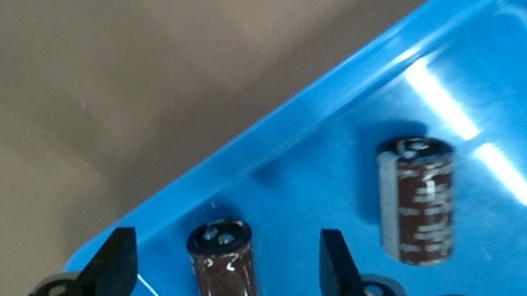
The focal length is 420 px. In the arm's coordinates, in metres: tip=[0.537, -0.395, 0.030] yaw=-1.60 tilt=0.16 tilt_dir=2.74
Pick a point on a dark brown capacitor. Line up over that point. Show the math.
Dark brown capacitor: at (220, 249)
Where the gripper would land: (233, 229)
Gap right in the picture: about -0.005 m
Gap up in the picture: about -0.004 m
Picture right, in the arm's axes = (cos(yaw), sin(yaw)) = (cos(-1.60), sin(-1.60)) = (-0.029, -1.000)
Picture up, in the arm's axes = (-sin(yaw), cos(yaw)) = (1.000, -0.029)
Move = gap right * picture right + gap up * picture up = -0.005 * (-0.029, -1.000) + (-0.004) * (1.000, -0.029) = (-0.004, 0.005) m
Target = tip + move = (0.537, -0.395) + (-0.004, 0.005) = (0.533, -0.390) m
Distance to move = sqrt((-0.004)^2 + 0.005^2) = 0.006 m
Lined up before moving (within 0.02 m)? 0.006 < 0.02, so yes
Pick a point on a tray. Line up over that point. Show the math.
Tray: at (486, 70)
Where the gripper would land: (233, 229)
Gap right in the picture: about 0.106 m
Gap up in the picture: about 0.070 m
Picture right, in the arm's axes = (cos(yaw), sin(yaw)) = (cos(-1.60), sin(-1.60)) = (-0.029, -1.000)
Picture up, in the arm's axes = (-sin(yaw), cos(yaw)) = (1.000, -0.029)
Move = gap right * picture right + gap up * picture up = 0.106 * (-0.029, -1.000) + 0.070 * (1.000, -0.029) = (0.067, -0.108) m
Target = tip + move = (0.537, -0.395) + (0.067, -0.108) = (0.604, -0.503) m
Distance to move = sqrt(0.067^2 + (-0.108)^2) = 0.127 m
Lined up before moving (within 0.02 m)? 0.127 >= 0.02, so no
